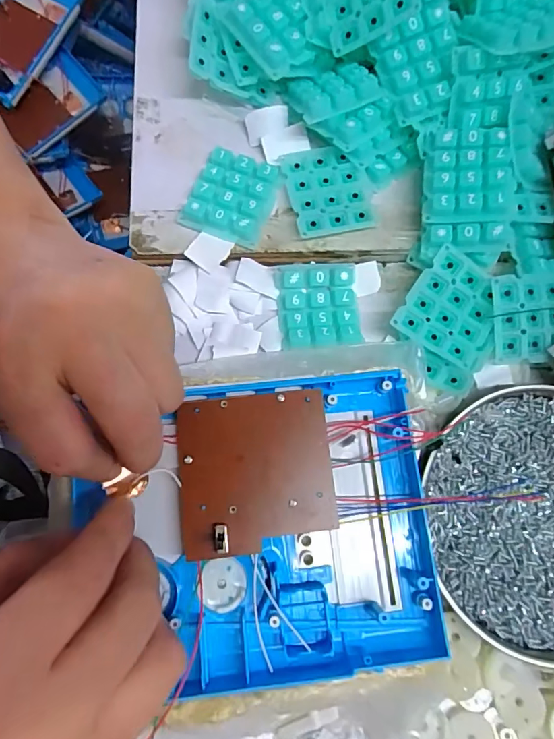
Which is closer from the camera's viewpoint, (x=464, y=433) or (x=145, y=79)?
(x=464, y=433)

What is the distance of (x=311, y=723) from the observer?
0.23 metres

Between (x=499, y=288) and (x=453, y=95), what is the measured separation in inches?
4.56

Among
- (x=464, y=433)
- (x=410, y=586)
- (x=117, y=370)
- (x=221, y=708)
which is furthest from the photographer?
(x=464, y=433)

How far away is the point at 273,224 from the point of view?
0.28 metres

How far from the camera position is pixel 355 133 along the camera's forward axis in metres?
0.27

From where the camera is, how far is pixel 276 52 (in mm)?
262

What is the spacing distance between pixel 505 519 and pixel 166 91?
1.103 ft

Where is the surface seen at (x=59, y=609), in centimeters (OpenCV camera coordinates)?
(-6.8, 7.5, 14.3)

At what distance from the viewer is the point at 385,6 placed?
0.25m

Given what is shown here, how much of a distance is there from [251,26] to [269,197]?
0.10 m

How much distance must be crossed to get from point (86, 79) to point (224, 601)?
2.084ft

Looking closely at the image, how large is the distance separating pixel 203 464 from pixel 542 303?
209 mm

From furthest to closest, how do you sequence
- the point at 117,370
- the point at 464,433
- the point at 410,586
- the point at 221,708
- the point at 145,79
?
the point at 145,79
the point at 464,433
the point at 410,586
the point at 221,708
the point at 117,370

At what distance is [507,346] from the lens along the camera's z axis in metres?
0.26

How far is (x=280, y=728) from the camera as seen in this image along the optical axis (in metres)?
0.23

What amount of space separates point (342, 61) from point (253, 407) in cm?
22.5

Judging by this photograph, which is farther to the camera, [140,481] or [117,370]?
[140,481]

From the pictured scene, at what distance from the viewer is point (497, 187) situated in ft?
0.84

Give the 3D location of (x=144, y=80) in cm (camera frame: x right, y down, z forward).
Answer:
(-8.8, -19.2, 30.3)

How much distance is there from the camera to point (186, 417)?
22.4 centimetres

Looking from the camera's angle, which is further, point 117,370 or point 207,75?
point 207,75

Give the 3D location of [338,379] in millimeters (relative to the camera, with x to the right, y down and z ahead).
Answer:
(31, 5, 227)
